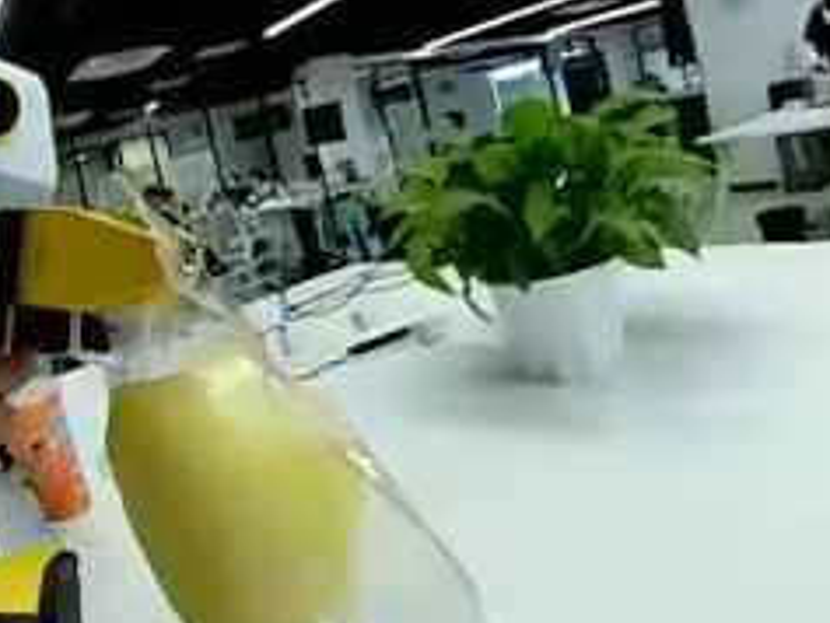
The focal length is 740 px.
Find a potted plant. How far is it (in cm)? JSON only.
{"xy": [558, 197], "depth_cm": 77.2}
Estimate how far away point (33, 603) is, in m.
0.077
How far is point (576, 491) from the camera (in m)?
0.599
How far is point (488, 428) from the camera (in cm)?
77.7
